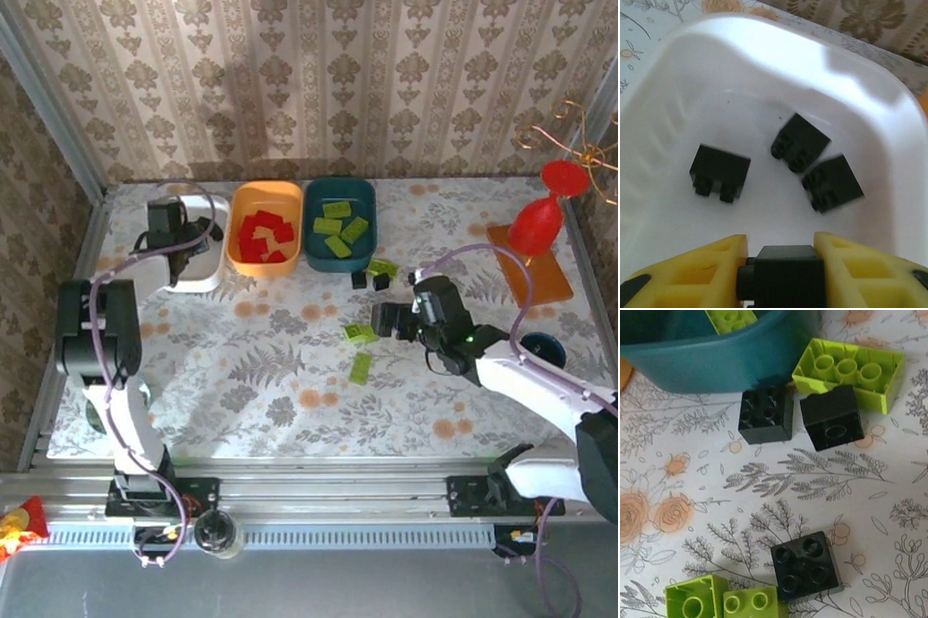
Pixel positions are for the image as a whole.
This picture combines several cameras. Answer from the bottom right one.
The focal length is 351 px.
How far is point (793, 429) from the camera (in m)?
0.240
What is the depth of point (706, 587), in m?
0.200
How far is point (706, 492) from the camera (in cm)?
24.4
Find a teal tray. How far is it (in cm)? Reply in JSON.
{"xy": [678, 358], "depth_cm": 21.9}
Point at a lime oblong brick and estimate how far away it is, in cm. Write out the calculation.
Position in the image: (848, 374)
Endpoints: (797, 364), (900, 385)
Span in pixels = √((900 - 797)² + (385 - 364)²) = 105 px
Actual span ≈ 6.7 cm
Distance from the camera = focal length × actual span / span in pixels = 351 × 6.7 / 105 = 22.4 cm
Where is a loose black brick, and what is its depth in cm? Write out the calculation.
Position in the image: (805, 564)
Endpoints: (775, 573), (833, 558)
Span in pixels = √((833 - 775)² + (573 - 558)²) = 60 px
Actual span ≈ 3.2 cm
Distance from the camera = focal length × actual span / span in pixels = 351 × 3.2 / 60 = 18.7 cm
